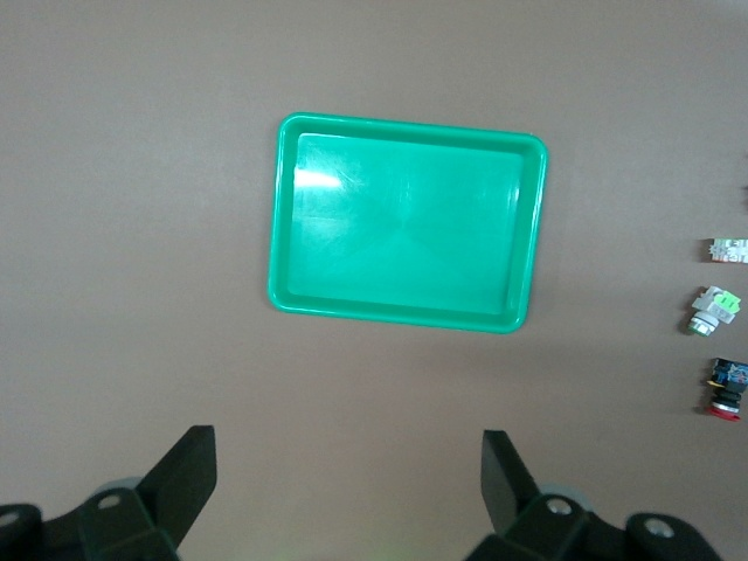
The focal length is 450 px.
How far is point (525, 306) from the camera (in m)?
0.583
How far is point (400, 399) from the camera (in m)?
0.632
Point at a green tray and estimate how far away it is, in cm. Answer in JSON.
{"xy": [406, 222], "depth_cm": 59.6}
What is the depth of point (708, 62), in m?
0.565
